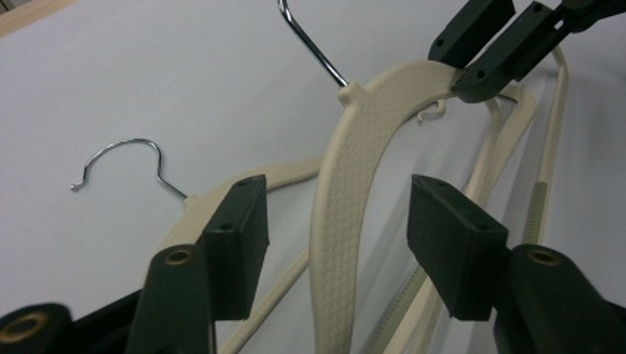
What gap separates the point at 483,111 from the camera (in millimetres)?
234

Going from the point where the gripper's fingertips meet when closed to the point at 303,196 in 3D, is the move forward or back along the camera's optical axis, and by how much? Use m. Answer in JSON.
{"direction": "forward", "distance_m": 0.079}

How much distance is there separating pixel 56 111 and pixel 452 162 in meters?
0.29

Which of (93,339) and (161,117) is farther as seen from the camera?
(161,117)

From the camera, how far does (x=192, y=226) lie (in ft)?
0.58

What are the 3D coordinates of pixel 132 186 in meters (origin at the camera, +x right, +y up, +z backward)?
(-0.112, -0.006, -0.197)

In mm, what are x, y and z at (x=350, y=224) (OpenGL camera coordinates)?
(11, -14, -96)

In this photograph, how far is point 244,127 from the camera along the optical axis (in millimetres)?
226

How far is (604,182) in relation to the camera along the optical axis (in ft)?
0.65

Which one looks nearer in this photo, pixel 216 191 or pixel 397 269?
pixel 397 269

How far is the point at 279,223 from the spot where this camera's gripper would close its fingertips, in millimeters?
77

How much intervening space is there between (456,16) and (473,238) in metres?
0.11

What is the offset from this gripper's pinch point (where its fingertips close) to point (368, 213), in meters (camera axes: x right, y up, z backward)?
(0.023, -0.014, -0.073)

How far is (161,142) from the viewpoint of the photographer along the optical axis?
0.22 m

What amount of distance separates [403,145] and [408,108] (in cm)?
9.3

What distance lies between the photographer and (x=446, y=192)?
88mm

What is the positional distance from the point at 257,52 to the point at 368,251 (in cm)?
19.8

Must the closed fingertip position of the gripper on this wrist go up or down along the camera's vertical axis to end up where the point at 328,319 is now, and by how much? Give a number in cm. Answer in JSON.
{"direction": "down", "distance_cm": 3.3}

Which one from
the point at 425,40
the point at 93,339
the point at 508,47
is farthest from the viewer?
the point at 425,40

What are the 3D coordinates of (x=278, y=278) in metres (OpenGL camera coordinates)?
(-0.018, -0.052, -0.164)

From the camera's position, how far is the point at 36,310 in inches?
2.18

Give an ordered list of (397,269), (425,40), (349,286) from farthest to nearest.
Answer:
(425,40)
(397,269)
(349,286)

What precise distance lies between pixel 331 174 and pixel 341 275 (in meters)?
0.03

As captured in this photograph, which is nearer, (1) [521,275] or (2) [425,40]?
(1) [521,275]

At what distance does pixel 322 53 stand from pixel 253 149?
109 mm

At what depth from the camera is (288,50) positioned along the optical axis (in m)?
0.28

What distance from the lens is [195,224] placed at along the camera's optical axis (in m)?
0.18
